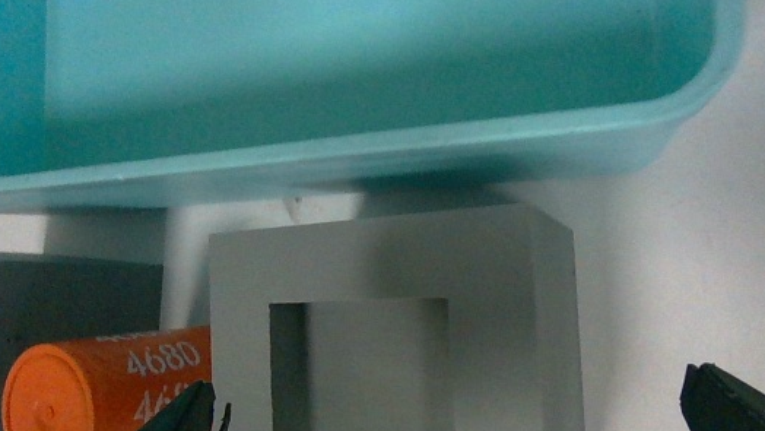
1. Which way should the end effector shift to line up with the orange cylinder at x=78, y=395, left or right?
Left, as far as I can tell.
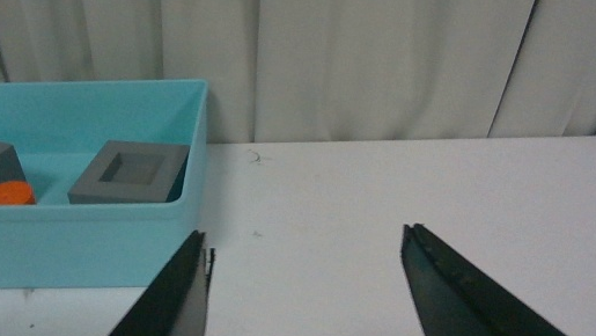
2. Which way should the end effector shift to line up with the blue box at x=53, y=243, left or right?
Left, as far as I can tell.
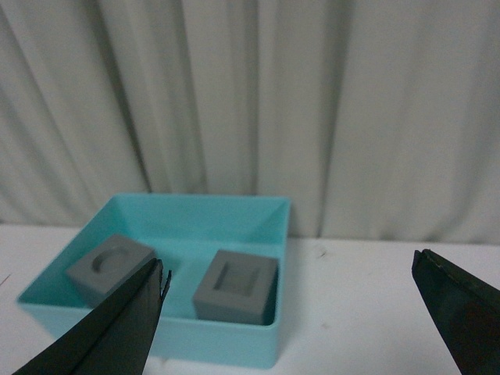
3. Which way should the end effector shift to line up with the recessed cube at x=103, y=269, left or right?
Left, as far as I can tell.
